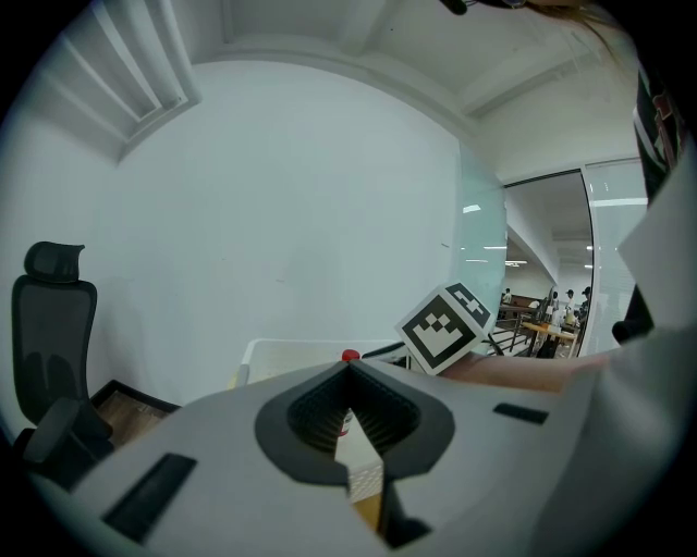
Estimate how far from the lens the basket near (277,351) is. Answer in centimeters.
30.3 cm

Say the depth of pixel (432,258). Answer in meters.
1.071 m

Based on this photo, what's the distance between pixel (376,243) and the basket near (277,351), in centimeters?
77.0 cm

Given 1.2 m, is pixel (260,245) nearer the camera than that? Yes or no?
Yes

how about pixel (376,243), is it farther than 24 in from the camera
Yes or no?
Yes

